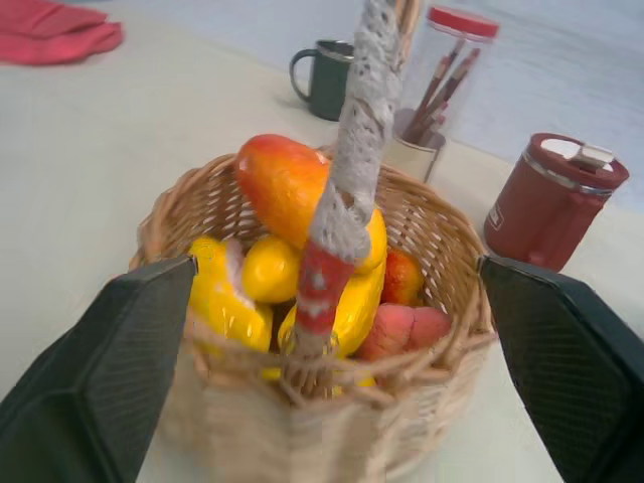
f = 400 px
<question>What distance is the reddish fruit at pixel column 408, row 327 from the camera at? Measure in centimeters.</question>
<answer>22.7</answer>
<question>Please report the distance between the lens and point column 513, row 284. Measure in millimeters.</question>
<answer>86</answer>
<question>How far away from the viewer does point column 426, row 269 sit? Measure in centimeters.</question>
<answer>27.4</answer>
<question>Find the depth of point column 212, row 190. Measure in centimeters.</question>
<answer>25.6</answer>
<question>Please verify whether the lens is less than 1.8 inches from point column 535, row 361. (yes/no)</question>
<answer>no</answer>
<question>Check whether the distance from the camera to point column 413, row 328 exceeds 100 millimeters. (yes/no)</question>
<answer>yes</answer>
